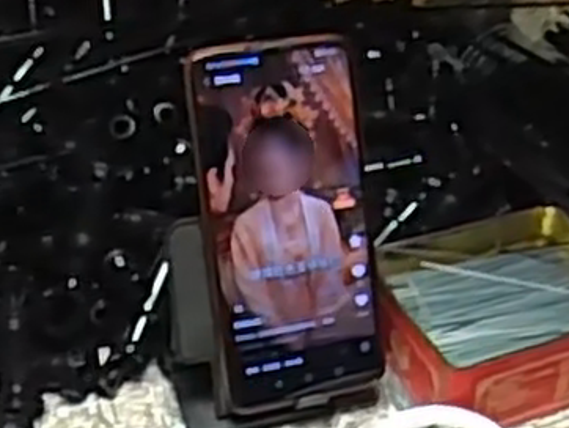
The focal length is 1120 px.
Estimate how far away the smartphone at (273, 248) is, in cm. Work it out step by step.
Edge pixels: (265, 39), (300, 411)
True size across the view ≈ 17.0 cm
Apparent size = sqrt((300 - 265)^2 + (411 - 39)^2) = 374 px
Depth = focal length * true size / apparent size = 1120 * 17.0 / 374 = 50.9 cm
